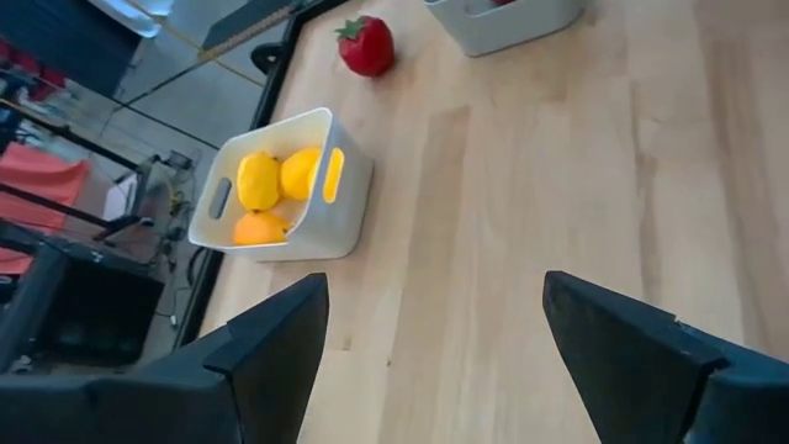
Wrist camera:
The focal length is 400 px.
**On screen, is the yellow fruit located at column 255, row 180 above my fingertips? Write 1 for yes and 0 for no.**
1

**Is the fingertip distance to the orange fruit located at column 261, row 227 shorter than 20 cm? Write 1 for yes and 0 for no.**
0

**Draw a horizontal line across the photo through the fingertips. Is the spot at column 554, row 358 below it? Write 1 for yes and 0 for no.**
1

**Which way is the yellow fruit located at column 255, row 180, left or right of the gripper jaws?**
left

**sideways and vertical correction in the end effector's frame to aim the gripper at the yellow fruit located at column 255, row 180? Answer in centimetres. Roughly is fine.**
17 left; 5 down

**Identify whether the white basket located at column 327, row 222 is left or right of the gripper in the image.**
left

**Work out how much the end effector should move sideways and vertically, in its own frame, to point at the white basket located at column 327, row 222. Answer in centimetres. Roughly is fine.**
8 left; 7 down

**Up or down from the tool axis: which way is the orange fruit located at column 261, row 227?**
down

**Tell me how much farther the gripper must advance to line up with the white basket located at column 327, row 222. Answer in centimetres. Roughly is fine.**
26

